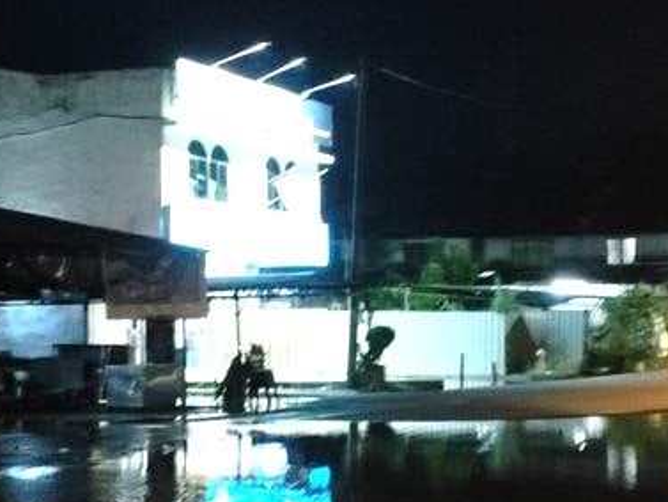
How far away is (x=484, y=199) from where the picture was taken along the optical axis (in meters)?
65.8

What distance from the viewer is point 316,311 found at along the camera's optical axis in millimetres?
37854

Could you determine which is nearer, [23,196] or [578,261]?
[23,196]

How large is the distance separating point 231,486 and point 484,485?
2.65 m

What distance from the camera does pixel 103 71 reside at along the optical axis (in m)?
31.4

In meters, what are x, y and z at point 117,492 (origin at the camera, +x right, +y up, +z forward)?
(-2.17, -2.42, 15.35)

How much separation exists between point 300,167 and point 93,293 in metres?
15.8

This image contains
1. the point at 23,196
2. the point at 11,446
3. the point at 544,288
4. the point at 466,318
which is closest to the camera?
the point at 11,446

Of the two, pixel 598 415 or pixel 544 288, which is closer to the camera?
pixel 598 415

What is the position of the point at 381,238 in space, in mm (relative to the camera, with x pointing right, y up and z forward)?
(1727, 440, 56238)

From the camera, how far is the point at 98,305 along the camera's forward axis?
1256 inches

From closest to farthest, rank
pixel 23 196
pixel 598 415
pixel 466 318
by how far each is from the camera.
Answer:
1. pixel 598 415
2. pixel 23 196
3. pixel 466 318

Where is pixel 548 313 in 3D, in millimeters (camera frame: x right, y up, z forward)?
(5909, -1723, 42742)

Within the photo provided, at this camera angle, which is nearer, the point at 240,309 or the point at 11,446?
the point at 11,446

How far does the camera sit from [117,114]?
3113cm

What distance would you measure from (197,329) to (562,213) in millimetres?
28198

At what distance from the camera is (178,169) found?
103 ft

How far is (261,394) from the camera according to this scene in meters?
30.7

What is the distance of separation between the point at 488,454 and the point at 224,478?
4158 mm

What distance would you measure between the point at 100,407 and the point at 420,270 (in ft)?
78.0

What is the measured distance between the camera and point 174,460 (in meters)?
18.5

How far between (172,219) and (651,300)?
18907 mm

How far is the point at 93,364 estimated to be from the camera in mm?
27924
